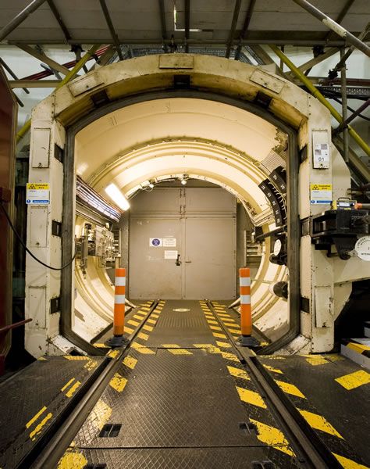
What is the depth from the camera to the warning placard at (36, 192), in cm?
335.7
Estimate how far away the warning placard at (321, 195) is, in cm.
341.4
